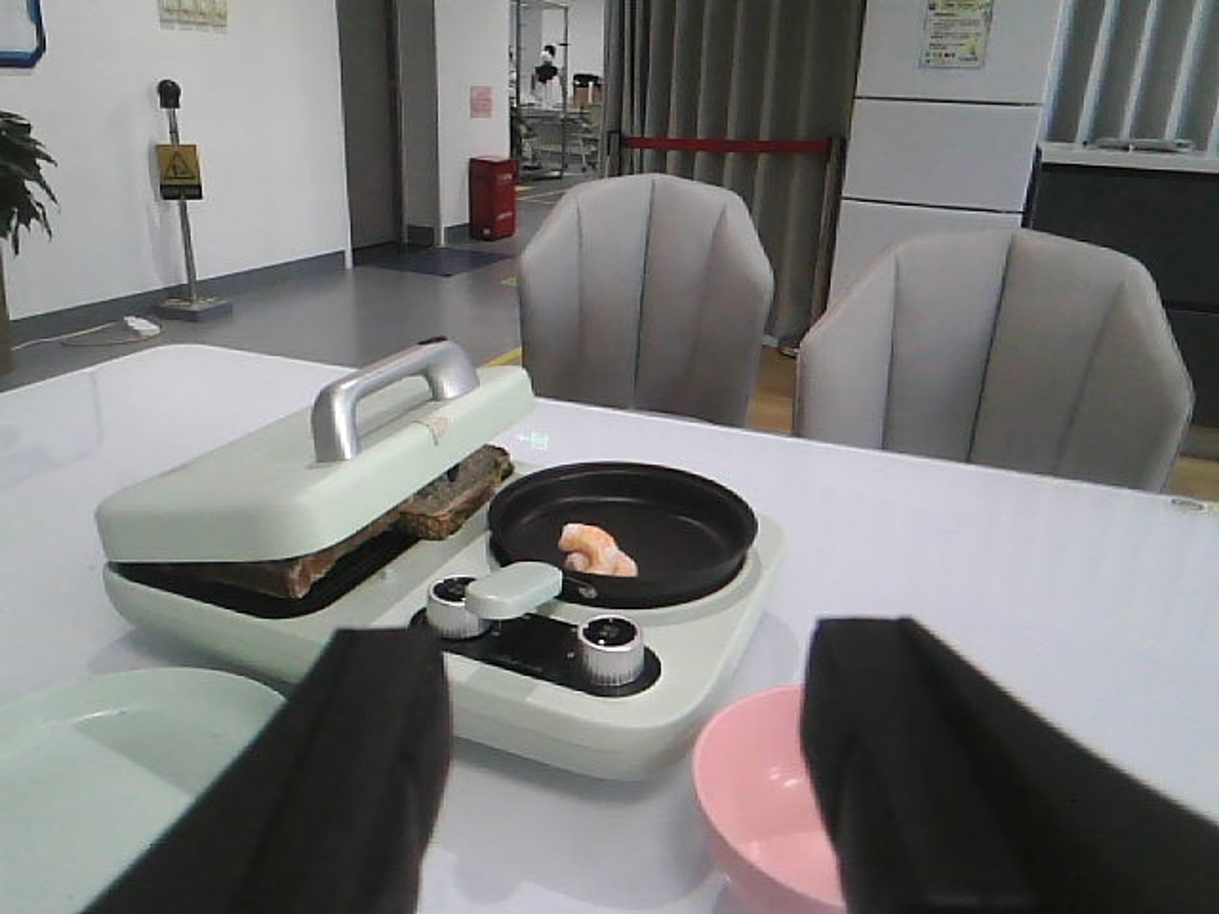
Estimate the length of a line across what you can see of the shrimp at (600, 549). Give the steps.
Physical size ≈ 4.0 cm
Opposite edges: (558, 543), (626, 554)
Apparent size = √((626 − 558)² + (554 − 543)²) = 69 px
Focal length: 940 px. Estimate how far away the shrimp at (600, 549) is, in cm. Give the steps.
Distance from the camera = focal length × physical size / apparent size = 940 × 4.0 / 69 = 54.5 cm
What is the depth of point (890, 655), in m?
0.101
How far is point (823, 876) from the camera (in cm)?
39.4
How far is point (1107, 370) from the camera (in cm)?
118.4
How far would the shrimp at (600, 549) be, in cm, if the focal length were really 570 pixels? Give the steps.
Distance from the camera = focal length × physical size / apparent size = 570 × 4.0 / 69 = 33.0 cm
